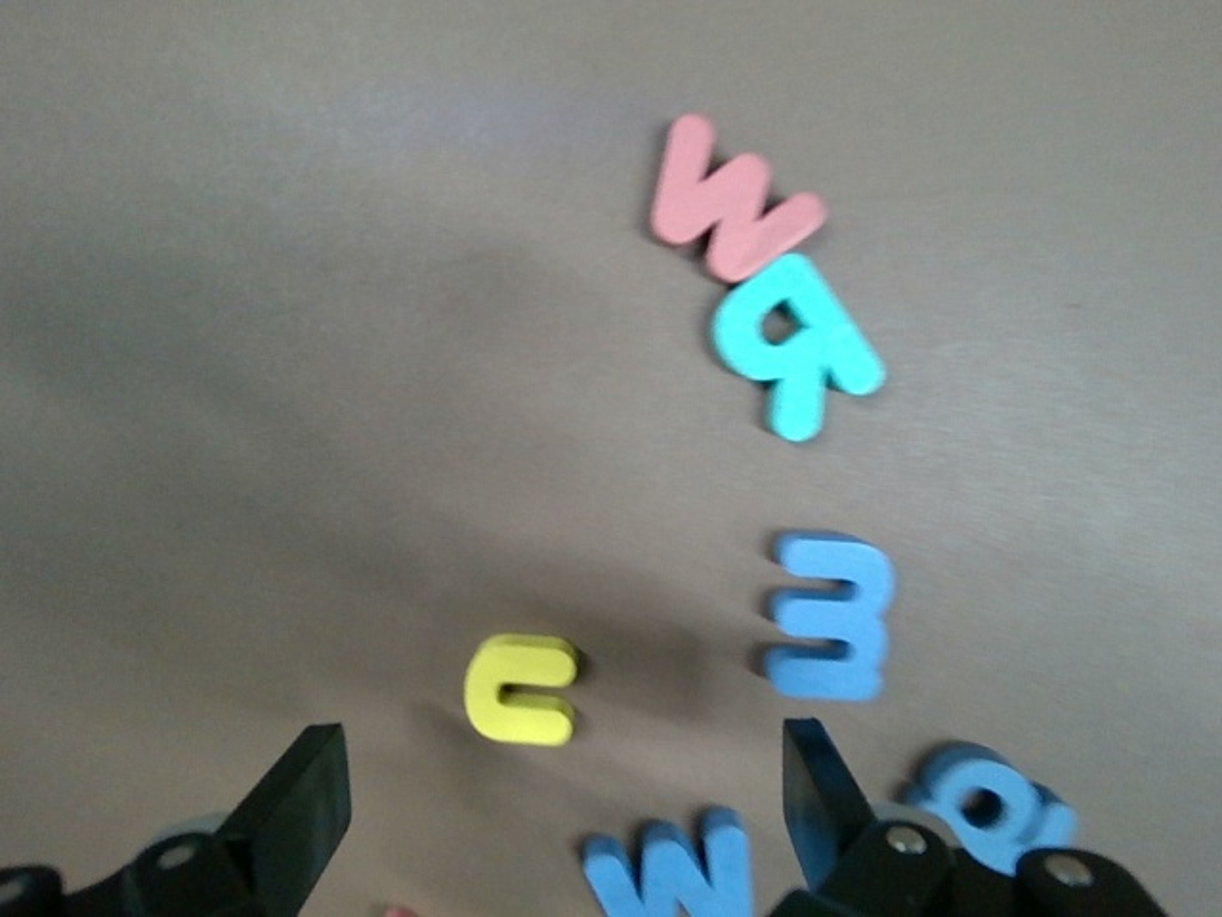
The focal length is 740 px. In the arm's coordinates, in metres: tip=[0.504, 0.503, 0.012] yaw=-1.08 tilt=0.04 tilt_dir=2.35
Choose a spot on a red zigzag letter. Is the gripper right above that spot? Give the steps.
Red zigzag letter: pixel (697, 201)
Where the gripper would land: (568, 722)
Offset right in the picture ≈ 0.029 m
Offset up in the picture ≈ 0.113 m
Picture right, in the arm's axes = (cos(yaw), sin(yaw)) = (cos(-1.08), sin(-1.08)) = (0.471, -0.882)
Picture up, in the arm's axes = (-sin(yaw), cos(yaw)) = (0.882, 0.471)
Move = offset right * picture right + offset up * picture up = 0.029 * (0.471, -0.882) + 0.113 * (0.882, 0.471) = (0.113, 0.028) m
Target = tip + move = (0.504, 0.503) + (0.113, 0.028) = (0.617, 0.531) m
Length of the move = sqrt(0.113^2 + 0.028^2) = 0.116 m
Lined up (within 0.02 m)? 0.116 >= 0.02, so no
